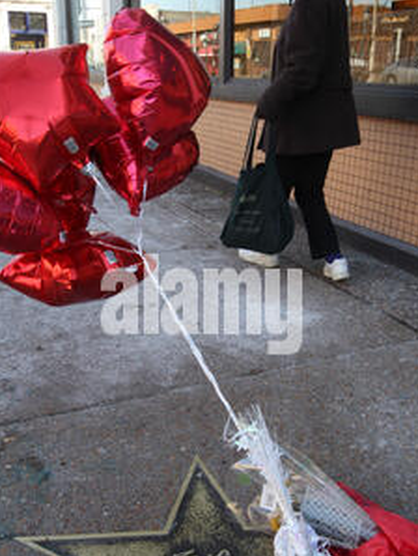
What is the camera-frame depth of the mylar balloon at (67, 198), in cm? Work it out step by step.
Edges: (71, 165), (70, 232)
True size across the line of sight ≈ 23.6 cm
Apparent size = √((71 - 70)² + (232 - 165)²) = 67 px
Focal length ≈ 640 px
Distance = focal length · true size / apparent size = 640 · 23.6 / 67 = 225.4 cm
